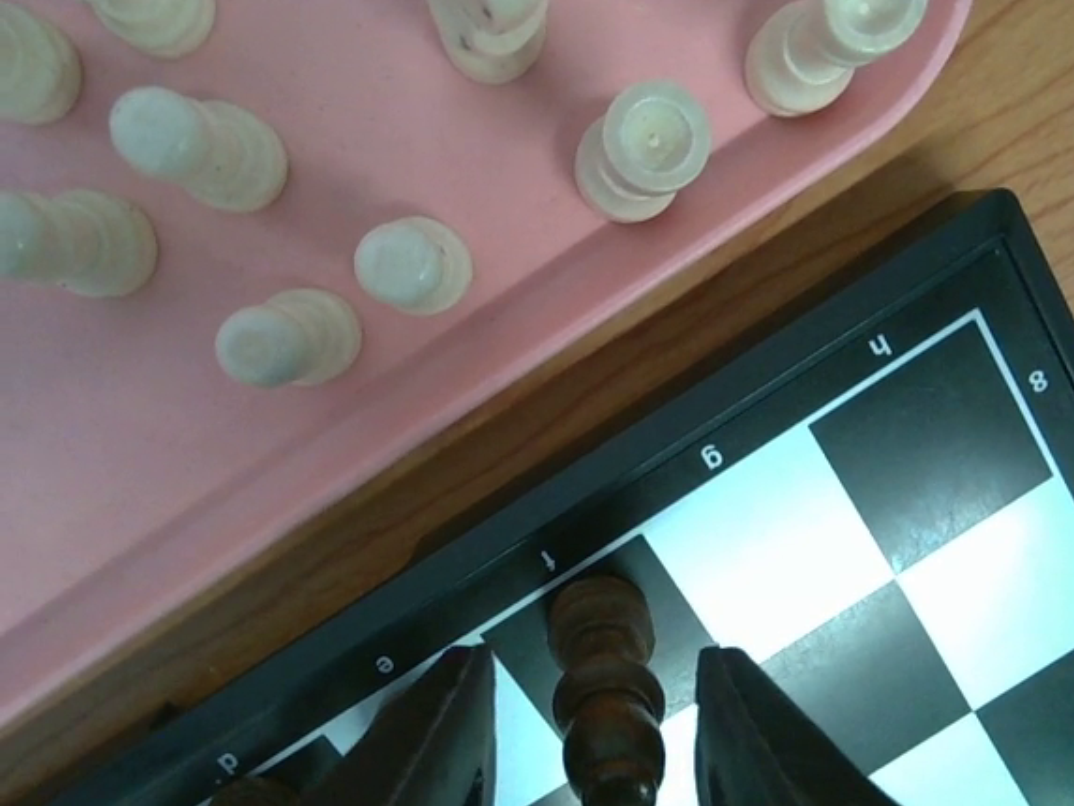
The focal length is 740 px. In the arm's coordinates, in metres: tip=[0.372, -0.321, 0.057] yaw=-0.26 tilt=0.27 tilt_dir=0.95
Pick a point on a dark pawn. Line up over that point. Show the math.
Dark pawn: pixel (610, 703)
Where the gripper would land: (598, 691)
Error right in the picture ~ 0.001 m
Error up in the picture ~ 0.000 m
Picture right, in the arm's axes = (cos(yaw), sin(yaw)) = (cos(-0.26), sin(-0.26)) = (0.966, -0.257)
Picture up, in the arm's axes = (-sin(yaw), cos(yaw)) = (0.257, 0.966)
Move = error right * picture right + error up * picture up = 0.001 * (0.966, -0.257) + 0.000 * (0.257, 0.966) = (0.001, 0.000) m
New position = tip + move = (0.372, -0.321) + (0.001, 0.000) = (0.373, -0.321) m
Distance to move = sqrt(0.001**2 + 0.000**2) = 0.001 m
Lined up already (within 0.02 m)? 0.001 < 0.02, so yes
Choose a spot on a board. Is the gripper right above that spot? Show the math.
Board: pixel (902, 507)
Where the gripper would land: (598, 691)
Error right in the picture ~ 0.054 m
Error up in the picture ~ 0.016 m
Picture right, in the arm's axes = (cos(yaw), sin(yaw)) = (cos(-0.26), sin(-0.26)) = (0.966, -0.257)
Picture up, in the arm's axes = (-sin(yaw), cos(yaw)) = (0.257, 0.966)
Move = error right * picture right + error up * picture up = 0.054 * (0.966, -0.257) + 0.016 * (0.257, 0.966) = (0.056, 0.002) m
New position = tip + move = (0.372, -0.321) + (0.056, 0.002) = (0.428, -0.319) m
Distance to move = sqrt(0.056**2 + 0.002**2) = 0.056 m
Lined up (within 0.02 m)? 0.056 >= 0.02, so no
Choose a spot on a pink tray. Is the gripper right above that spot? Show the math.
Pink tray: pixel (156, 471)
Where the gripper would land: (598, 691)
Error right in the picture ~ -0.072 m
Error up in the picture ~ 0.021 m
Picture right, in the arm's axes = (cos(yaw), sin(yaw)) = (cos(-0.26), sin(-0.26)) = (0.966, -0.257)
Picture up, in the arm's axes = (-sin(yaw), cos(yaw)) = (0.257, 0.966)
Move = error right * picture right + error up * picture up = -0.072 * (0.966, -0.257) + 0.021 * (0.257, 0.966) = (-0.064, 0.039) m
New position = tip + move = (0.372, -0.321) + (-0.064, 0.039) = (0.308, -0.282) m
Distance to move = sqrt((-0.064)**2 + 0.039**2) = 0.075 m
Lined up (within 0.02 m)? 0.075 >= 0.02, so no
